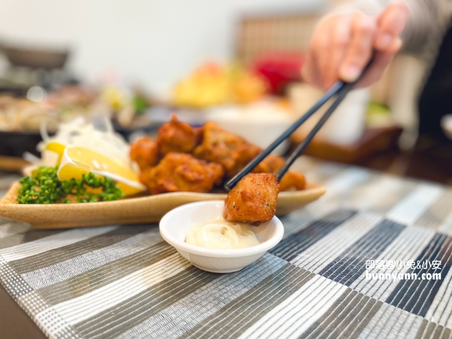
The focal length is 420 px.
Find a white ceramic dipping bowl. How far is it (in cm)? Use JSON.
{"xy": [213, 256], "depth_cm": 24.6}
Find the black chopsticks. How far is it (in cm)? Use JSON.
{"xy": [304, 144], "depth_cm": 32.3}
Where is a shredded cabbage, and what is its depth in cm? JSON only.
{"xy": [90, 139], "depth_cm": 35.2}
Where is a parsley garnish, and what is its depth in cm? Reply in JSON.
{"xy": [61, 190], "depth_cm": 30.6}
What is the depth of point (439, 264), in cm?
28.7
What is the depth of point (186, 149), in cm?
33.9
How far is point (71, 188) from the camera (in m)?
0.305
